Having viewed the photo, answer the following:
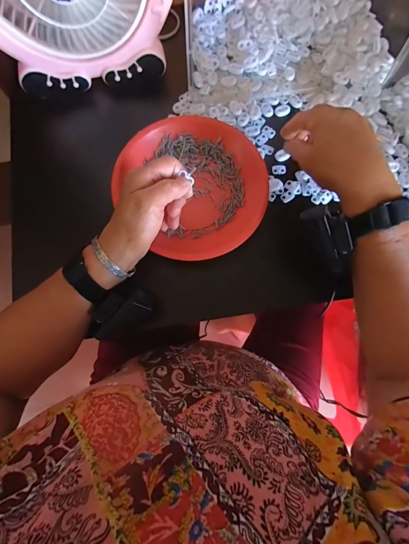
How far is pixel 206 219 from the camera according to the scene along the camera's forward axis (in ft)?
1.242

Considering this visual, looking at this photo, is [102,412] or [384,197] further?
[384,197]

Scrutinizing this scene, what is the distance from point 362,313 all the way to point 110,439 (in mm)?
282

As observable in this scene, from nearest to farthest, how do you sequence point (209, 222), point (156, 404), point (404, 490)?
point (404, 490), point (156, 404), point (209, 222)

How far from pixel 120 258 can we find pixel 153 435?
6.16 inches

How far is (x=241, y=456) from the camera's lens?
0.726 ft

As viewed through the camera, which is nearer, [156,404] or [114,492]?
[114,492]

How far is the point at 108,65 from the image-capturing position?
37.6 cm

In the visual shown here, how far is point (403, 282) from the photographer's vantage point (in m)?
0.281

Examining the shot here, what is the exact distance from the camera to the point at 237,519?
0.189 meters

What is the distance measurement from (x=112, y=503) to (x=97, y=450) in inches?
1.41

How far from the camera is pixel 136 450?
22.0cm

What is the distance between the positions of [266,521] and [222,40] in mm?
555

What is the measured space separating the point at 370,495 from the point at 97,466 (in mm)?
188

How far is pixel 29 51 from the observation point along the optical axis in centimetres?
34.2

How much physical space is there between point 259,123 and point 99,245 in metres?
0.289

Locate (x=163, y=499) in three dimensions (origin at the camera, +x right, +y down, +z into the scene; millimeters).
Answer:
(-28, 149, 193)

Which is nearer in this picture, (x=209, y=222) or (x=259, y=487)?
(x=259, y=487)

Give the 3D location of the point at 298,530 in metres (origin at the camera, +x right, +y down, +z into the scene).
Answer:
(0.055, 0.152, 0.177)

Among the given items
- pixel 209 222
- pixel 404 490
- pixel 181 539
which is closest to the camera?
pixel 181 539

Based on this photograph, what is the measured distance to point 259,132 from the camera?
0.402 meters

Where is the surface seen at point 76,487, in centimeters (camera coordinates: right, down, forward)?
(-8.2, 13.7, 18.6)

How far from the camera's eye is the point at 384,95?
408 millimetres
